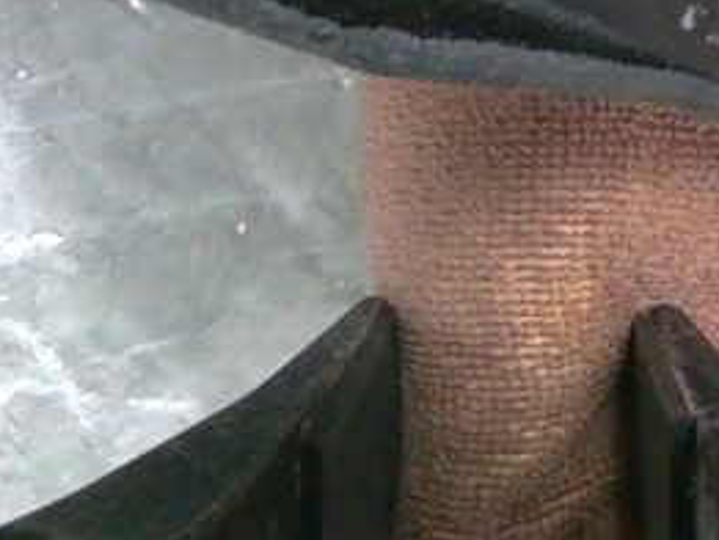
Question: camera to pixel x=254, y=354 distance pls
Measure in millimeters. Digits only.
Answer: 176

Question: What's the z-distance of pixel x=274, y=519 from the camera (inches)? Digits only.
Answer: 3.6

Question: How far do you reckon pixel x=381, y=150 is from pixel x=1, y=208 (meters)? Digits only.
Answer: 0.059

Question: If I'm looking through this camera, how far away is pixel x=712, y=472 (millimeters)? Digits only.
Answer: 87

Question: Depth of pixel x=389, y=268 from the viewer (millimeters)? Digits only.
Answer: 145

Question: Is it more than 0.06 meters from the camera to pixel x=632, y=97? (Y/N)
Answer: Y

